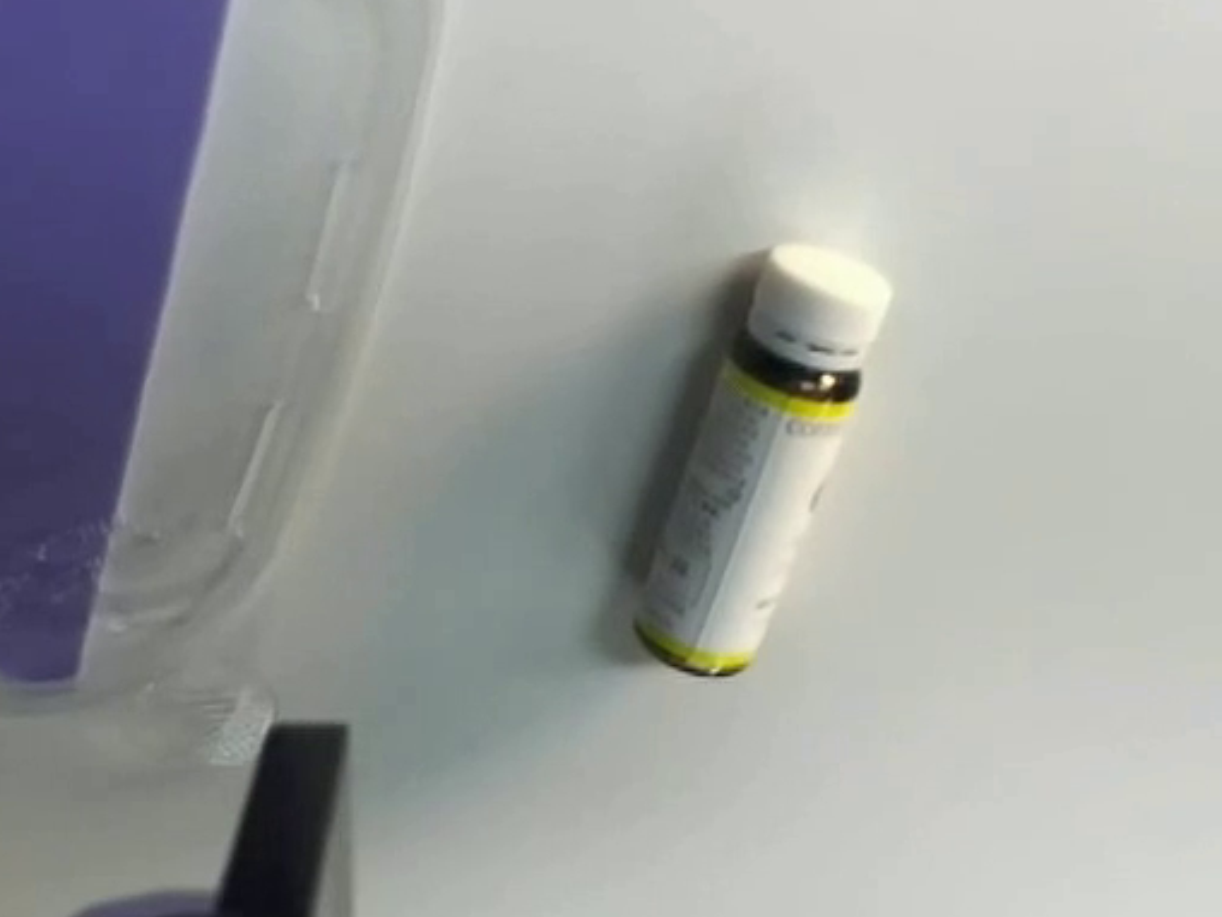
I'm curious how wide the small bottle is. Answer: 2.5 cm
how big is the small bottle lengthwise Answer: 8.3 cm
